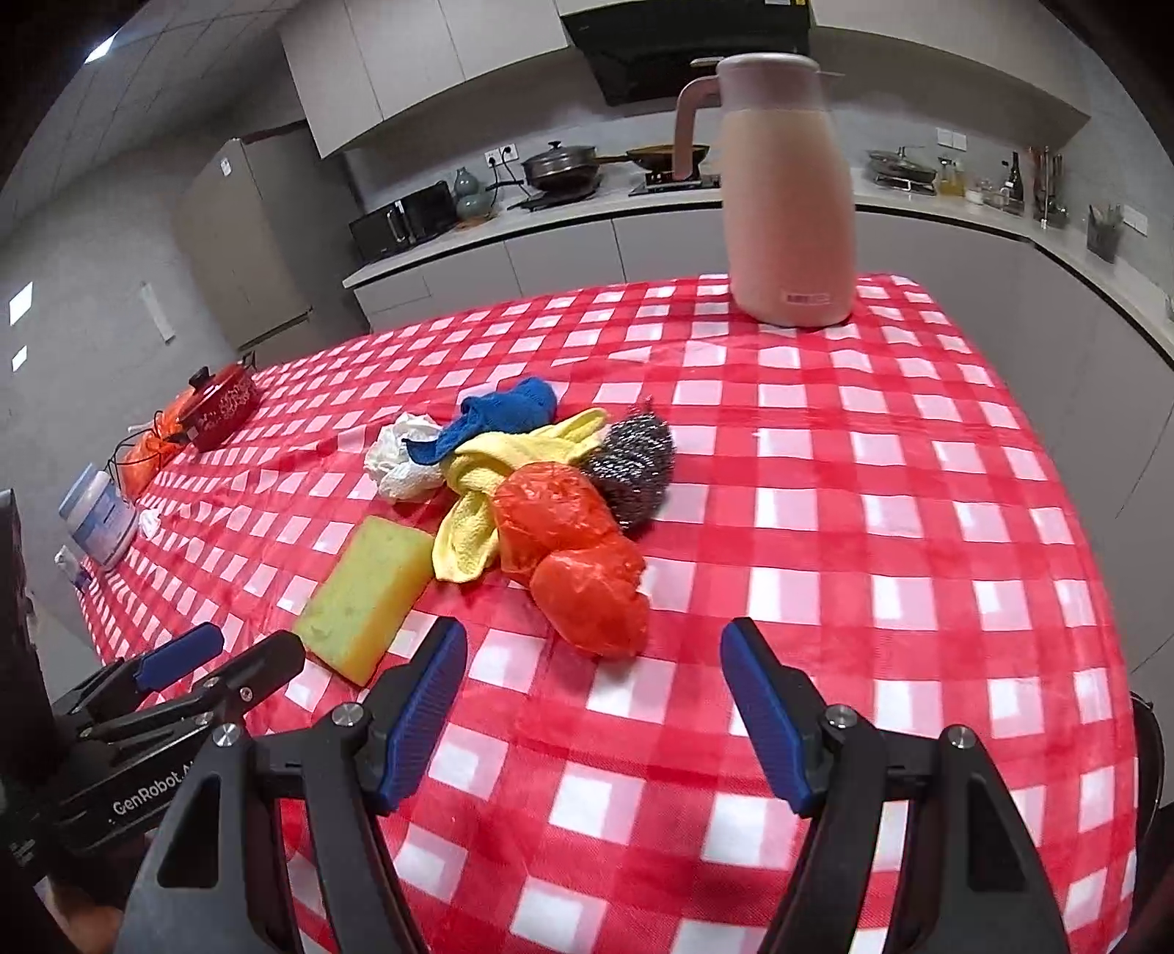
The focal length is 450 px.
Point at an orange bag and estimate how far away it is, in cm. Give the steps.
Pixel: (560, 538)
Edges: (511, 475), (636, 653)
Size in the image = √((636 - 511)² + (653 - 475)²) = 218 px
Physical size ≈ 9.8 cm
Distance from the camera = focal length × physical size / size in the image = 450 × 9.8 / 218 = 20.2 cm
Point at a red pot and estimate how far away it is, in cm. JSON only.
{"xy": [226, 398], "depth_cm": 56.2}
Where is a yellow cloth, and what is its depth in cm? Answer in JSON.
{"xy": [483, 461], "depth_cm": 24.4}
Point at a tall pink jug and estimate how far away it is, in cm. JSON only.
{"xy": [789, 216], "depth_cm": 29.1}
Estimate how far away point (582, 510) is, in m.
0.189
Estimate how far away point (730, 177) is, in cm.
30.2
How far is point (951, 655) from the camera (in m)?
0.151
